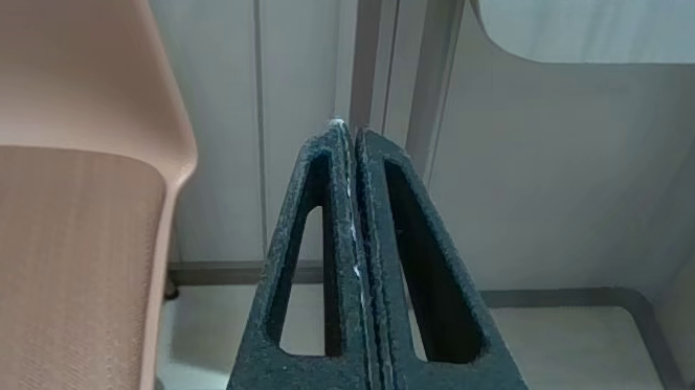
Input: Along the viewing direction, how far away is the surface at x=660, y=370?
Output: 95.1 centimetres.
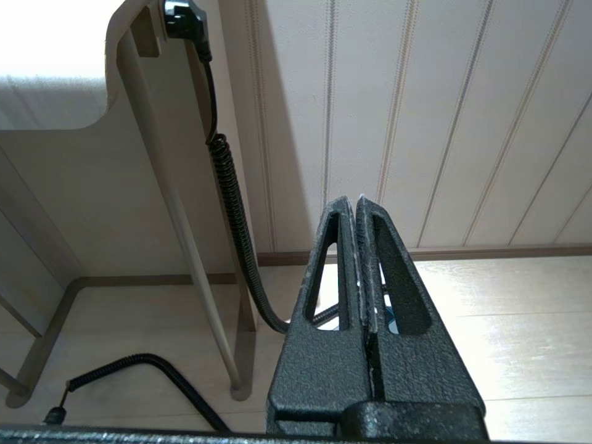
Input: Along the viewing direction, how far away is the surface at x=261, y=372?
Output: 83.0 centimetres.
